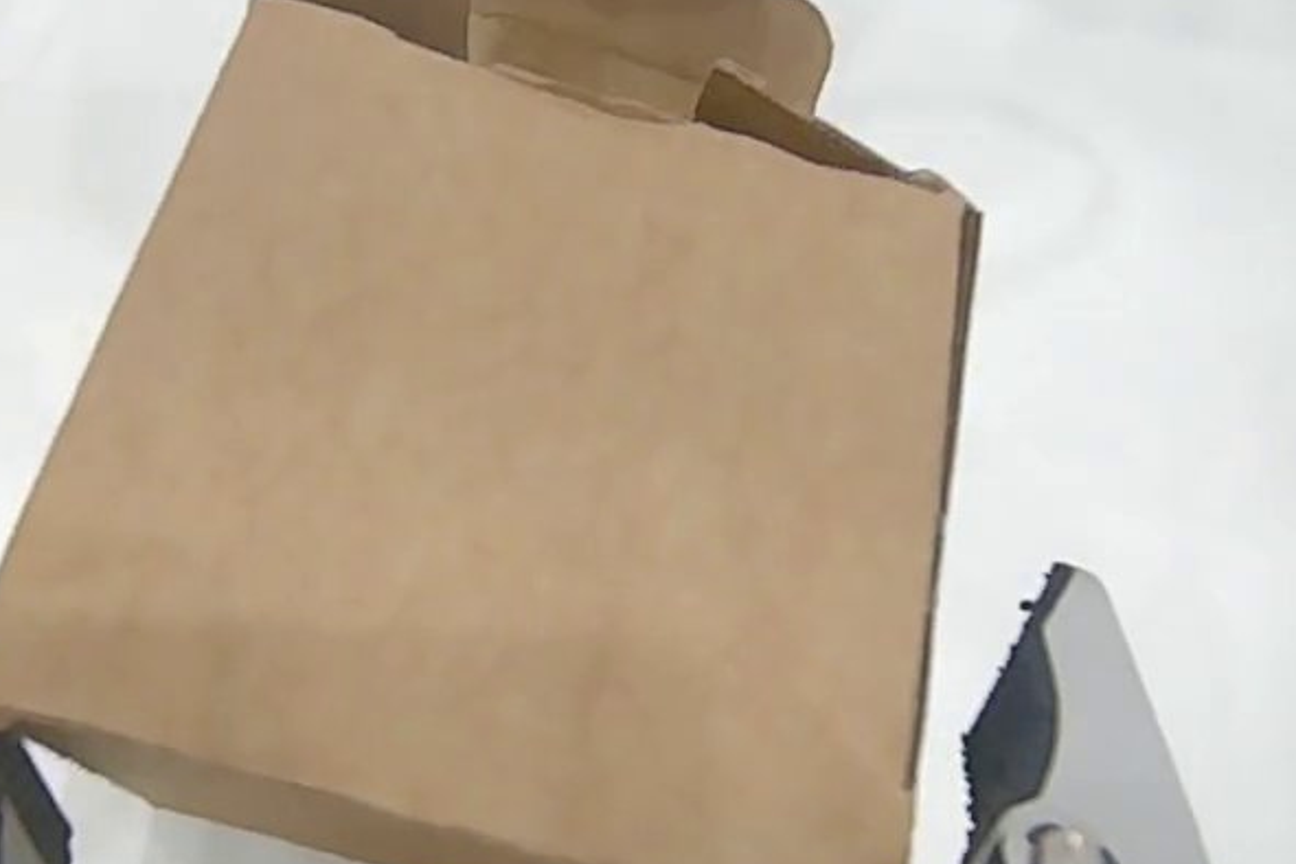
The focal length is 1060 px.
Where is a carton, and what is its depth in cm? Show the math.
Pixel: (516, 378)
Edges: (120, 299), (942, 525)
Span in pixels = sqrt((942 - 120)^2 + (525 - 299)^2) = 853 px
True span ≈ 8.0 cm
Depth = focal length * true span / span in pixels = 1060 * 8.0 / 853 = 9.9 cm
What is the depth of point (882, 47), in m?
0.230
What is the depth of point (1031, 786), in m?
0.094
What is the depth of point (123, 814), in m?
0.156
